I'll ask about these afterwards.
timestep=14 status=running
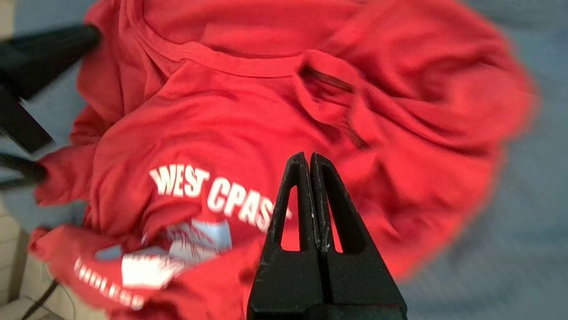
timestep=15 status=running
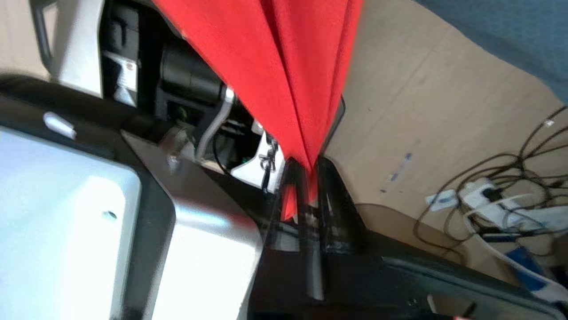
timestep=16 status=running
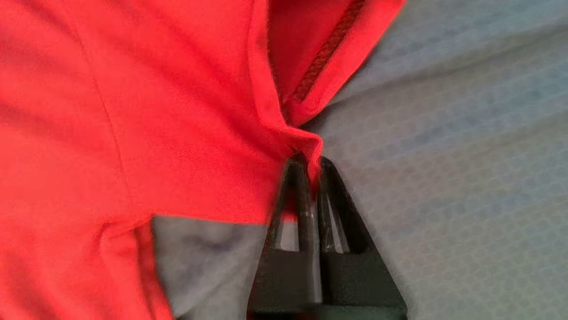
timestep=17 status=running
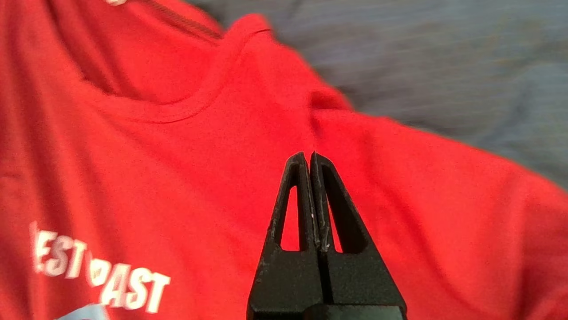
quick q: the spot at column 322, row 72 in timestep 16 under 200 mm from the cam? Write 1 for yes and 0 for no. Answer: 1
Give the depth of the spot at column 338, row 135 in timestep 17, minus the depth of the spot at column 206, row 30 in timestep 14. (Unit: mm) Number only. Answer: -56
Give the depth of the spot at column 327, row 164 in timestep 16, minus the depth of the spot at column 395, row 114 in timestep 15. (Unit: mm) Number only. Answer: -713
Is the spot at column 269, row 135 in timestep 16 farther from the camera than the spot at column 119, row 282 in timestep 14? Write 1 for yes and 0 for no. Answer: 0
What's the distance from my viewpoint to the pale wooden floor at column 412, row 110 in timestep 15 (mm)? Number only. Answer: 811
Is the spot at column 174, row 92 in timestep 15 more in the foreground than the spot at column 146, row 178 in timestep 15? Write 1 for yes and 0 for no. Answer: 0
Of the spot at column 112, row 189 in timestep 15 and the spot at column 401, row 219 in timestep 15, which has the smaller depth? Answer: spot at column 112, row 189 in timestep 15
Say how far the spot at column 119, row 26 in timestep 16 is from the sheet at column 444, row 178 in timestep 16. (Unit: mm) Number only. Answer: 166
